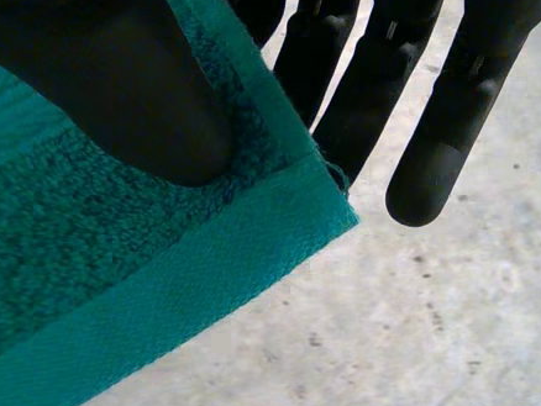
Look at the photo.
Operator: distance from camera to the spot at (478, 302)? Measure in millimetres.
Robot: 648
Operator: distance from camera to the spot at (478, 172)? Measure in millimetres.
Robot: 724
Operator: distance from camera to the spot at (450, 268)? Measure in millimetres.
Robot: 650
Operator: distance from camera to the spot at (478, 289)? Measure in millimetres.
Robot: 656
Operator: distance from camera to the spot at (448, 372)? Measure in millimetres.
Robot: 598
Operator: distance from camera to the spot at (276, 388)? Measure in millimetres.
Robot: 516
